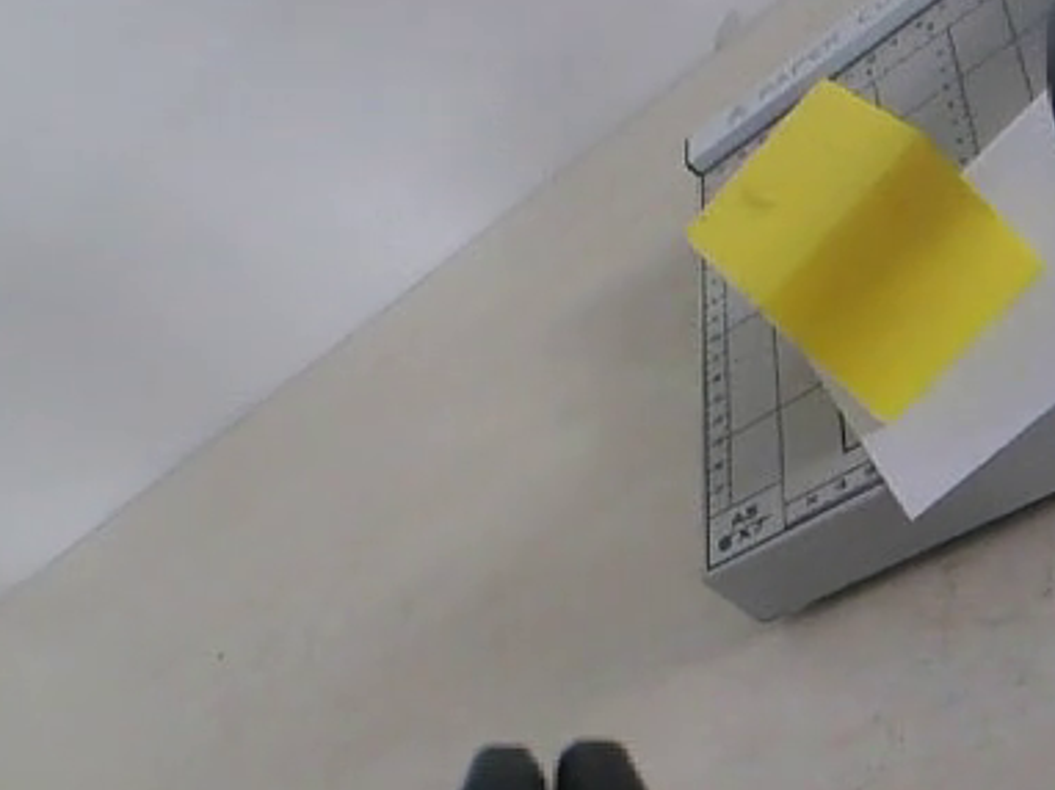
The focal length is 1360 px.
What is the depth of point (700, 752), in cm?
43.8
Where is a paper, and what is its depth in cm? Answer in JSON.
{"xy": [852, 233], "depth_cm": 35.8}
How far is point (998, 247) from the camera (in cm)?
37.2
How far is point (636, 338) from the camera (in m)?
0.604
